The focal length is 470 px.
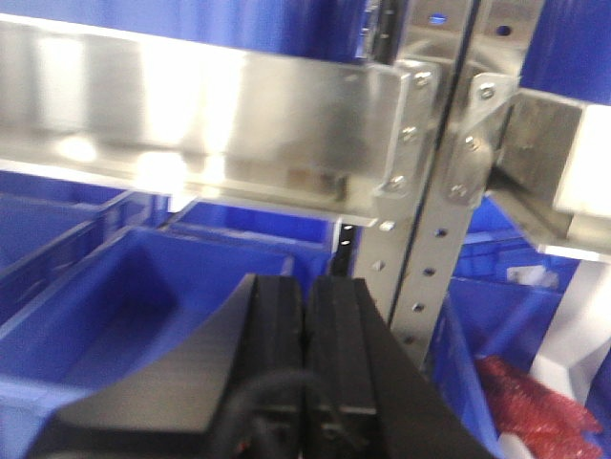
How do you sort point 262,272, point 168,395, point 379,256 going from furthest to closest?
1. point 262,272
2. point 379,256
3. point 168,395

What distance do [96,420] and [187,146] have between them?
0.863 ft

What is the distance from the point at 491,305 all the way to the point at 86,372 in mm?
756

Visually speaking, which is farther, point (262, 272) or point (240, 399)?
point (262, 272)

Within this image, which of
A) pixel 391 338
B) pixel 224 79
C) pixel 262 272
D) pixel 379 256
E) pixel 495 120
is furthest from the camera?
pixel 262 272

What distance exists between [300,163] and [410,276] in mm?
247

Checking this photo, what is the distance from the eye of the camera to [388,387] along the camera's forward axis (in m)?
0.078

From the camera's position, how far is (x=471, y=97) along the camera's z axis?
41.2 cm

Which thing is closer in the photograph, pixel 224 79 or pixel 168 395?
pixel 168 395

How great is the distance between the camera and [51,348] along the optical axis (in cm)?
72.0

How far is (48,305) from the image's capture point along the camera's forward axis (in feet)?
2.321

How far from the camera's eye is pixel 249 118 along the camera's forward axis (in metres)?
0.300

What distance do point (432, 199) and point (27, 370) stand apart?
0.598 meters

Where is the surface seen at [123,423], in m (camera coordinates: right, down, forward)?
(-0.022, 0.027, 0.061)

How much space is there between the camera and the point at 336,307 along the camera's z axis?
0.103 m

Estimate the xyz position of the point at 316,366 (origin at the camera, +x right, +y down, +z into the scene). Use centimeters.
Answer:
(0.4, 2.8, 8.4)

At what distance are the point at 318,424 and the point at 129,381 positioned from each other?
1.19 inches

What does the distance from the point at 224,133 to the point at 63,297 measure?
57.3cm

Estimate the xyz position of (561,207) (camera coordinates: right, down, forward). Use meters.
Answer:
(0.177, -0.001, 0.313)

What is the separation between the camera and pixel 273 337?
9.4 cm

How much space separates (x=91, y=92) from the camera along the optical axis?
0.983 ft

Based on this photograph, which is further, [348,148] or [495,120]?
[495,120]

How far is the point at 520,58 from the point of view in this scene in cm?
40.1
